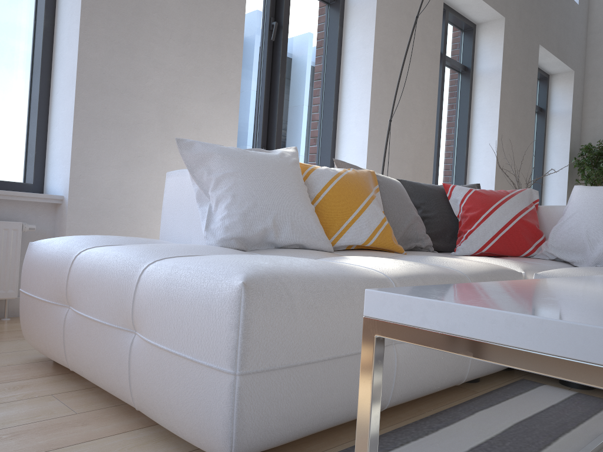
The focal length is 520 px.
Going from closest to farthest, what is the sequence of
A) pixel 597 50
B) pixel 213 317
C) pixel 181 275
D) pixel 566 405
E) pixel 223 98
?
pixel 213 317 → pixel 181 275 → pixel 566 405 → pixel 223 98 → pixel 597 50

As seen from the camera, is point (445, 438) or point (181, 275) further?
point (445, 438)

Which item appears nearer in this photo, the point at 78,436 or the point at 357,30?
the point at 78,436

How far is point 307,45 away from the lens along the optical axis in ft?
14.1

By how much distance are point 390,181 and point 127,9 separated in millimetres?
1624

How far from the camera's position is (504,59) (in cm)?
583

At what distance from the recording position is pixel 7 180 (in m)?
2.76

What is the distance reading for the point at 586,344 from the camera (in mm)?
454

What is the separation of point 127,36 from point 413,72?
2.68 metres

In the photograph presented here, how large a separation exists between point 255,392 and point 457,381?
0.83 meters

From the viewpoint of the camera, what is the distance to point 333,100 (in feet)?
14.4

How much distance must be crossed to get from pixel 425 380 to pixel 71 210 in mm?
1903

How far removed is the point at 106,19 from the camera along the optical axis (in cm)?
263

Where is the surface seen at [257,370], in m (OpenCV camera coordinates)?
(-0.08, 0.28, 1.00)

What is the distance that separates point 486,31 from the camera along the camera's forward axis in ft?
19.5

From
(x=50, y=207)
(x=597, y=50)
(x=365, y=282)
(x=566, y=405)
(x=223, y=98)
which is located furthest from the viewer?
(x=597, y=50)

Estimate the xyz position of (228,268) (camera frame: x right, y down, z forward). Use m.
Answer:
(-0.15, 0.09, 1.09)

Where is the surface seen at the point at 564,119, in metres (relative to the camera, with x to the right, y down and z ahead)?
(3.77, -1.53, 7.50)

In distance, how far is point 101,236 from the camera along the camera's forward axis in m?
1.80

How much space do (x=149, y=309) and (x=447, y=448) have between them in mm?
774

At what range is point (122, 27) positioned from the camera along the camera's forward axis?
2.70 metres

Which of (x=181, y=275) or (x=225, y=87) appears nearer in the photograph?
(x=181, y=275)

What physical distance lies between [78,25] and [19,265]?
119cm
